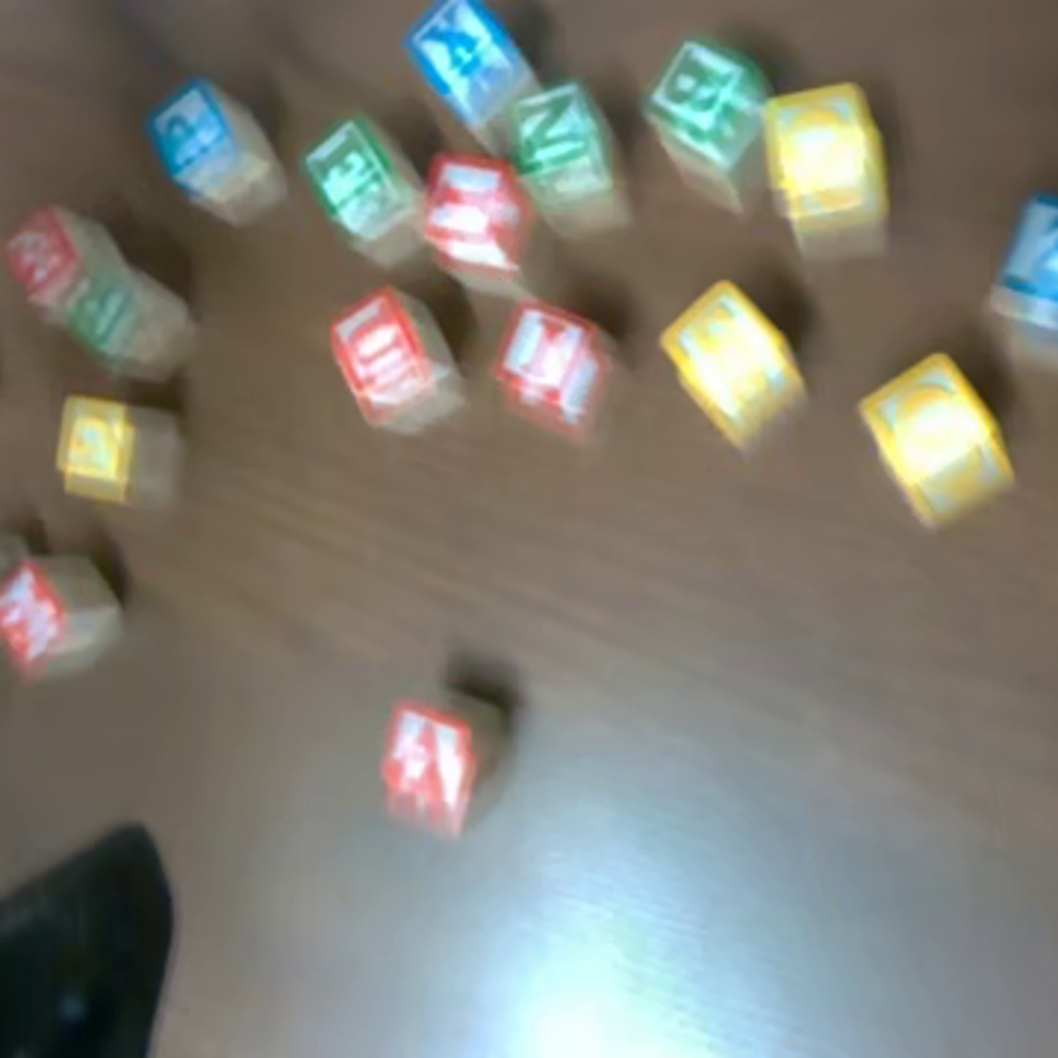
1. After img = np.fliplr(img), which side of the red-faced cube at <549, 369> is the block at <726, 352> on, right or left?
Left
2. If this photo were rotated a quarter turn clockwise, would the red-faced cube at <549, 369> end up below or above the block at <726, 352>?
Above
